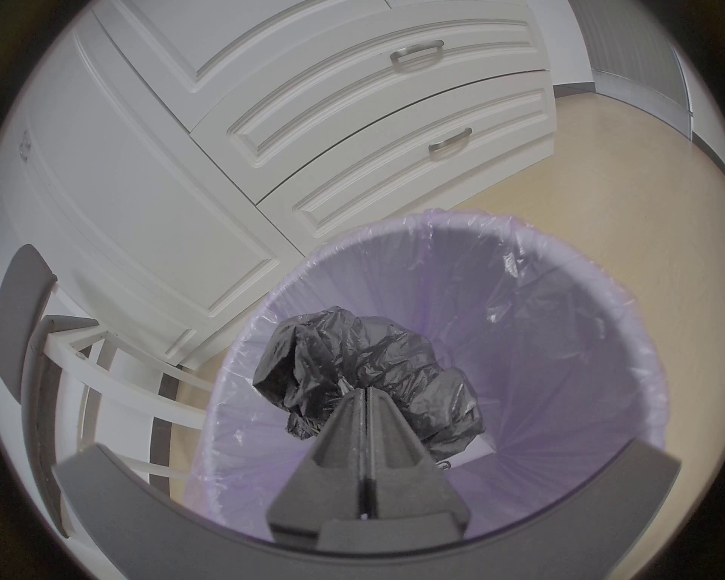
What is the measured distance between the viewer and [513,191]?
1.246 ft

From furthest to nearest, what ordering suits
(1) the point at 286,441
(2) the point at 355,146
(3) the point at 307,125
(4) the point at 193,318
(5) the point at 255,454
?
(4) the point at 193,318 → (2) the point at 355,146 → (3) the point at 307,125 → (1) the point at 286,441 → (5) the point at 255,454

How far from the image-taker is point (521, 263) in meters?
0.070

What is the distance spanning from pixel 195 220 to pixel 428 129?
49.4 cm

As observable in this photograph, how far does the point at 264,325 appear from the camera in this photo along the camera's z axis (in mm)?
136

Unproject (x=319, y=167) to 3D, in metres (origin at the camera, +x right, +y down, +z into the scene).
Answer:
(-0.079, -0.223, 0.314)

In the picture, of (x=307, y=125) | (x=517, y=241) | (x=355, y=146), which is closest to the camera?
(x=517, y=241)

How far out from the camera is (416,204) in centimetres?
41.8

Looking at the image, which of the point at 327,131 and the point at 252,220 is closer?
the point at 327,131

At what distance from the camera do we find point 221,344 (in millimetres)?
588

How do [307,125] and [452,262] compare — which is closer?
[452,262]

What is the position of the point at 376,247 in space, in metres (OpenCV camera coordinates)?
(0.009, -0.027, 0.122)

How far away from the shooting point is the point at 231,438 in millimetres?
99

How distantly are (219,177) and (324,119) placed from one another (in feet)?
0.690

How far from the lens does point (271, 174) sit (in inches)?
11.81

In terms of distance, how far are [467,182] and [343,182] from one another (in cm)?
30.1

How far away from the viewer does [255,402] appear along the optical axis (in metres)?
0.123

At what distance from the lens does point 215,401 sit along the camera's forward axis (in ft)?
0.356

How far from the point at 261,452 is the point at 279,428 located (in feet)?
0.075

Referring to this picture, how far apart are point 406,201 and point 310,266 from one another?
351 mm

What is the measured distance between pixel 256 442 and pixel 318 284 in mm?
127

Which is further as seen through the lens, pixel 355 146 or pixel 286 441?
pixel 355 146

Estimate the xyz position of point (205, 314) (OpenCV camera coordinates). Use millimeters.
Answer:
(-460, 69, 472)
